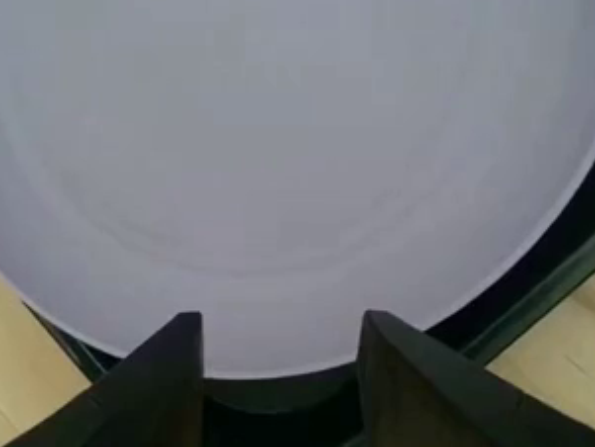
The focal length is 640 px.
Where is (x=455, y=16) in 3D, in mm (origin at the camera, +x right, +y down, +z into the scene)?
(54, -73, 234)

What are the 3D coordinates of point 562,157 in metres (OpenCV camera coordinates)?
(0.077, -0.019, 0.199)

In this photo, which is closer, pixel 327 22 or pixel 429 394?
pixel 429 394

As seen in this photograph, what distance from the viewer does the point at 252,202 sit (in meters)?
0.249

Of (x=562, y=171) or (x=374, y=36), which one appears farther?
(x=374, y=36)

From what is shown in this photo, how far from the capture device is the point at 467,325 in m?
0.215

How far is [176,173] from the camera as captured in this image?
253 mm

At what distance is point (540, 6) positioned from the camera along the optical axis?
21.5 cm

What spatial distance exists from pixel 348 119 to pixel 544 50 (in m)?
0.068

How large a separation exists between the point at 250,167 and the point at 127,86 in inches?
2.40

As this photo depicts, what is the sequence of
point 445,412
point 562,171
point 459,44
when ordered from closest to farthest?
point 445,412
point 562,171
point 459,44

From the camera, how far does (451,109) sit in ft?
0.768

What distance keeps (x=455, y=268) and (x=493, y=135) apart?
0.156 ft

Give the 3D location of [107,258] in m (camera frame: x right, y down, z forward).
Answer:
(-0.074, 0.014, 0.242)

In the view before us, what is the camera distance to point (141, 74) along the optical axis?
0.254 metres

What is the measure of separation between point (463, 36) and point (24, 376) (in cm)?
22.5

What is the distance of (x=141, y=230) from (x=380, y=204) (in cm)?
9.3

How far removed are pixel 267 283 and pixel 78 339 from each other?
0.073 meters

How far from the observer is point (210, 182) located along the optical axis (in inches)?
9.92

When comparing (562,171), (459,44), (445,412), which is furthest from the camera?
(459,44)

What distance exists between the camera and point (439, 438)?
2.99 inches

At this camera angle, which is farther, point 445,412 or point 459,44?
point 459,44

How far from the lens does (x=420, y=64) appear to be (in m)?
0.237
